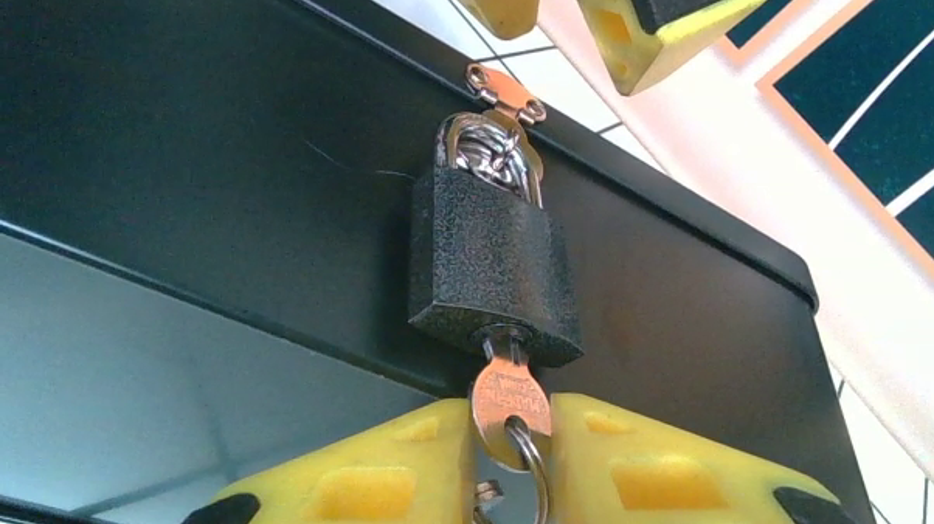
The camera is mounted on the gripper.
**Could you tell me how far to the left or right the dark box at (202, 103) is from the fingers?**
left 54 mm

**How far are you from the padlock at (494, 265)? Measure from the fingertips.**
26 mm

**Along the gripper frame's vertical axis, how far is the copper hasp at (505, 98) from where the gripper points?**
up 27 mm

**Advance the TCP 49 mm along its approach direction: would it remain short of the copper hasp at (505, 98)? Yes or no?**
yes

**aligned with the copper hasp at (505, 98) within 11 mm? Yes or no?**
no

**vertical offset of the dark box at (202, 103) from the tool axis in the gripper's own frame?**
up 40 mm

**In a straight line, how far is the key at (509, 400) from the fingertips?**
4 mm

